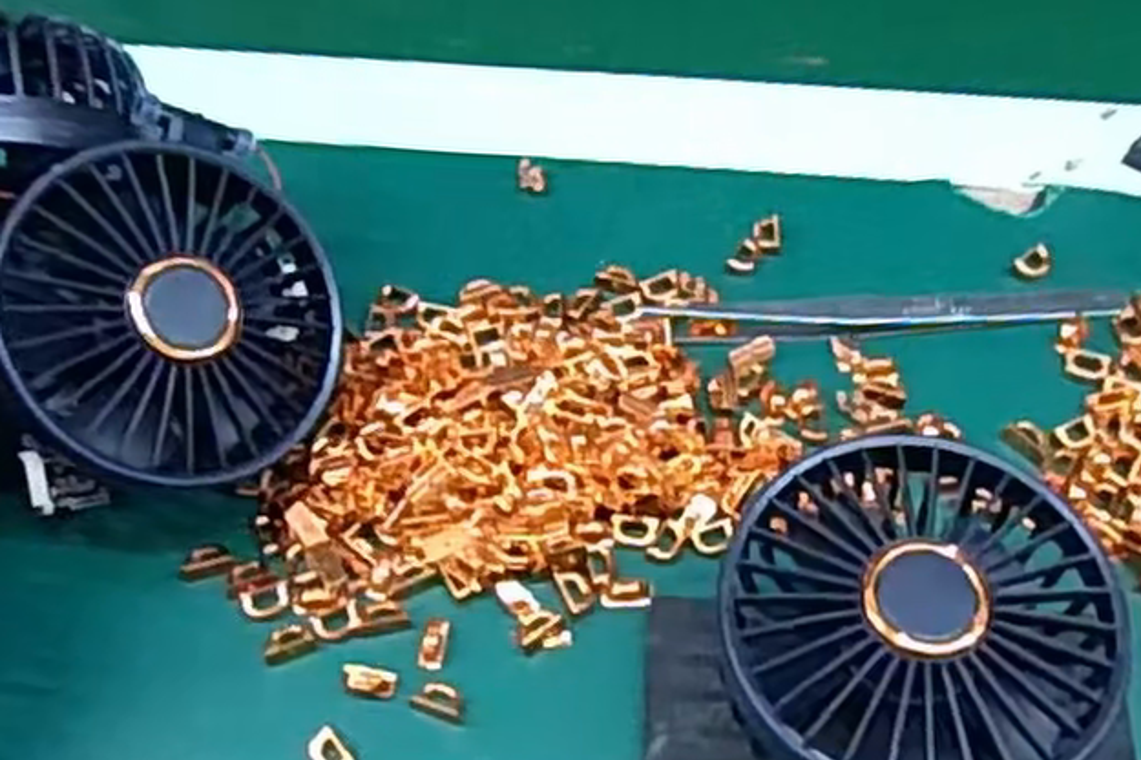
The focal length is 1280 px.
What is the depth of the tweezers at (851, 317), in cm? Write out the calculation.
Edges: (632, 317), (1127, 298)
Real size across the view ~ 14.8 cm
Size in the image = sqrt((1127 - 632)**2 + (317 - 298)**2) = 495 px
Depth = focal length * real size / size in the image = 1280 * 14.8 / 495 = 38.3 cm
